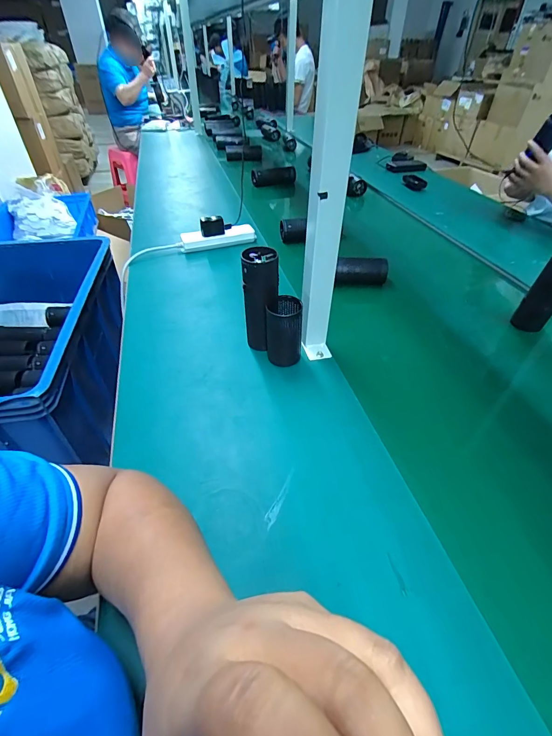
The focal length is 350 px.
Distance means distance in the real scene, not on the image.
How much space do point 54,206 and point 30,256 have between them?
0.91 m

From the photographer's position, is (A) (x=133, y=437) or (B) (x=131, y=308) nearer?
(A) (x=133, y=437)

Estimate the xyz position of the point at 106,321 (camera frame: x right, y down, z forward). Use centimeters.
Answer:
(-42.1, -11.6, 86.9)

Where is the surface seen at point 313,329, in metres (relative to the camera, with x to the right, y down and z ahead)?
(0.062, -0.063, 0.580)

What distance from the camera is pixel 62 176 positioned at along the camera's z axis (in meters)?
2.29

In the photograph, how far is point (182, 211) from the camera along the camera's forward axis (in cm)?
106.6

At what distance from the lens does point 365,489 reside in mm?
409

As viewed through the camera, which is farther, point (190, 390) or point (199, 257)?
point (199, 257)

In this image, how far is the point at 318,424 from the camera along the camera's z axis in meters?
0.48

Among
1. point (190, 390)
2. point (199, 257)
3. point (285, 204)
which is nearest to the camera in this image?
point (190, 390)

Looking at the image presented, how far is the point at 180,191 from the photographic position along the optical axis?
1216 mm

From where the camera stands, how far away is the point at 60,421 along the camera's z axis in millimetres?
563

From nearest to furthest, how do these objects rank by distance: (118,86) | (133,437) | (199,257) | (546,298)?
1. (133,437)
2. (546,298)
3. (199,257)
4. (118,86)

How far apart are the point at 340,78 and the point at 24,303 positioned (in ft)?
3.10

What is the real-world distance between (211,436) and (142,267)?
1.759 ft

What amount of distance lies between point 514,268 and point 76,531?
1.03m

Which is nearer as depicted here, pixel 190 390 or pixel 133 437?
pixel 133 437

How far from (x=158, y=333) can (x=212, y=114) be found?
226.3cm

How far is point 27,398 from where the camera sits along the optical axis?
509mm

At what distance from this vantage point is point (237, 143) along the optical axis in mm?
1592

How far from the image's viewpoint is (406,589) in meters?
0.34

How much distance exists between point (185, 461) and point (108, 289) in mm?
650

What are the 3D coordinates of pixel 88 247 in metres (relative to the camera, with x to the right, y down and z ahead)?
(-0.466, -0.298, 0.865)
